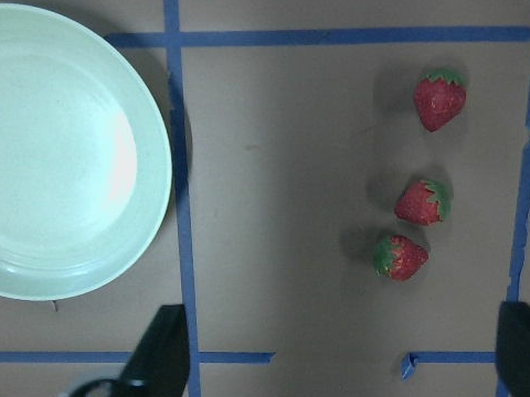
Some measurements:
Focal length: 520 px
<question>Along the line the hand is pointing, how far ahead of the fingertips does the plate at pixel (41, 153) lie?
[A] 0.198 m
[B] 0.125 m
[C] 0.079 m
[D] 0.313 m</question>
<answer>[A]</answer>
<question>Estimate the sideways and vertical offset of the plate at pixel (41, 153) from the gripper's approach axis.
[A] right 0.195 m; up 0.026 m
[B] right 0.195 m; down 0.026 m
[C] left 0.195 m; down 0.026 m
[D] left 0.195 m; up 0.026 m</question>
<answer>[D]</answer>
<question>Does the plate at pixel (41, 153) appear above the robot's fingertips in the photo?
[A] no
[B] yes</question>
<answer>[B]</answer>
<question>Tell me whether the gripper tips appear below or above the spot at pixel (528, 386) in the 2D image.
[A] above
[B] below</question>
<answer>[A]</answer>
